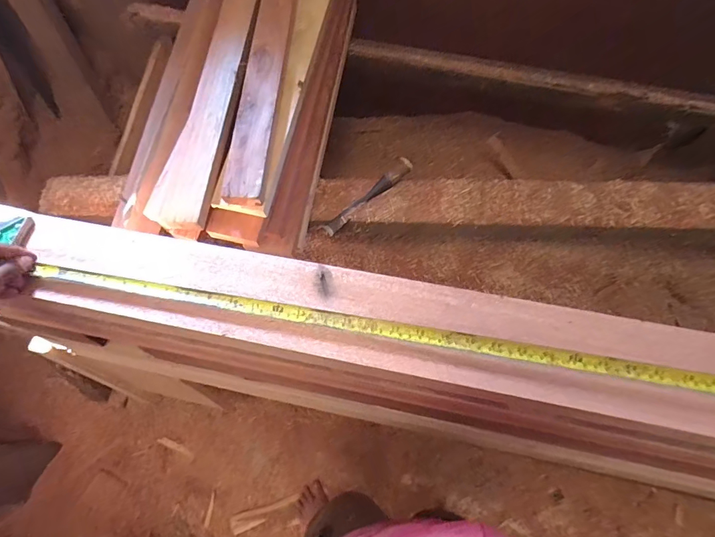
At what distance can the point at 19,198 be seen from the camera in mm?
1503

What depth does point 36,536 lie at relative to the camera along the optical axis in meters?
1.026

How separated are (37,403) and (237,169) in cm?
98.3

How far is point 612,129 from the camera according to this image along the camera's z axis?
1372mm

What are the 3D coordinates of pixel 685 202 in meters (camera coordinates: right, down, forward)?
(0.694, -0.141, 0.927)

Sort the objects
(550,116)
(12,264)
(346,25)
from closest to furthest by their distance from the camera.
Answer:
(12,264) < (346,25) < (550,116)

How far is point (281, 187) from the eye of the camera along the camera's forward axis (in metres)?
0.854

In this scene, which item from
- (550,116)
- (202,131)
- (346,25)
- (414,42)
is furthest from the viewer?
(550,116)

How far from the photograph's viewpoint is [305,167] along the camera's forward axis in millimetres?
903

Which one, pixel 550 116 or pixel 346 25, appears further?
pixel 550 116

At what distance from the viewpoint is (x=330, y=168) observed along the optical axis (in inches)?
62.65

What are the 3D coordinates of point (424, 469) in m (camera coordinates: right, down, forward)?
(0.209, 0.639, 1.324)

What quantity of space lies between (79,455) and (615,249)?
161.0cm

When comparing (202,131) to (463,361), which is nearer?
(463,361)

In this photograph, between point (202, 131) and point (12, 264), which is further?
point (202, 131)

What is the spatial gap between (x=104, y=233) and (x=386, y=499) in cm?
115.7

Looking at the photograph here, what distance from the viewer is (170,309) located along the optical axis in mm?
436

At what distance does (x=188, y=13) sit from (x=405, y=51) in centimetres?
61.3

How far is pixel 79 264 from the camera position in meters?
0.464

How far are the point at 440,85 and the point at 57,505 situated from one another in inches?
64.74

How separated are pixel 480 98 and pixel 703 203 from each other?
58.9cm

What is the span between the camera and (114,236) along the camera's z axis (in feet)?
1.599

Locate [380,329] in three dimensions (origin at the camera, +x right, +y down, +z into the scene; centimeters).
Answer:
(2.2, 6.3, 42.7)
